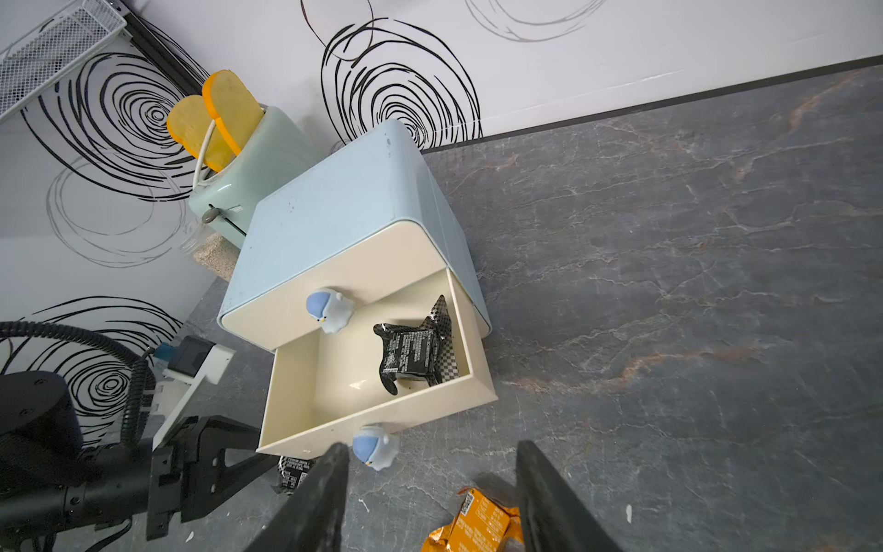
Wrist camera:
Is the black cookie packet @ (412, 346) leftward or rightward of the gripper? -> That's left.
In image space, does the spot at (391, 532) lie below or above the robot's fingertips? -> The spot at (391, 532) appears below the robot's fingertips in the photo.
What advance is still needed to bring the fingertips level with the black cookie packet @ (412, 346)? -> About 0.131 metres, forward only.
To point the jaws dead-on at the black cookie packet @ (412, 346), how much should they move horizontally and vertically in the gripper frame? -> Move 0.017 metres to the left and 0.067 metres down.
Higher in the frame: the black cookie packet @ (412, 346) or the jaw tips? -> The black cookie packet @ (412, 346) is higher in the frame.
